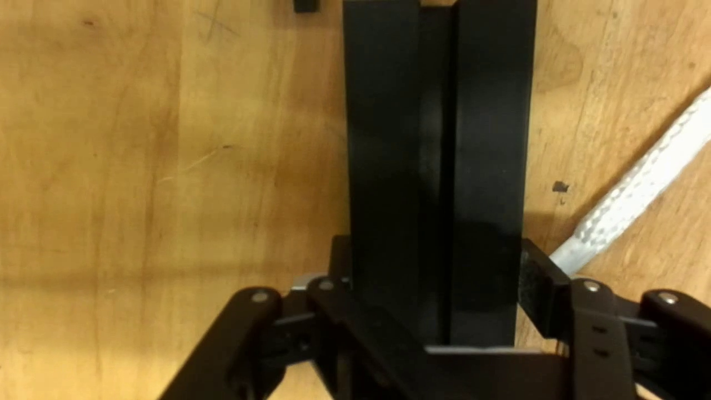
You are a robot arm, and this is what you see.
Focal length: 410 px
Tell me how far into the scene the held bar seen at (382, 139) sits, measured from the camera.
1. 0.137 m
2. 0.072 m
1

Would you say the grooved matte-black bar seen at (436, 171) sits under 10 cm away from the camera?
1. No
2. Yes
1

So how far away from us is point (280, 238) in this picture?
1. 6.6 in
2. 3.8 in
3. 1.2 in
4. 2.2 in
1

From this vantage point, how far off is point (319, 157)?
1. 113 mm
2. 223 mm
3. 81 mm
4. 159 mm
4

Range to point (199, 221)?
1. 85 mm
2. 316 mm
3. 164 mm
3

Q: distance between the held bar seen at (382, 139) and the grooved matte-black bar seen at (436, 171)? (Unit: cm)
2.6 cm

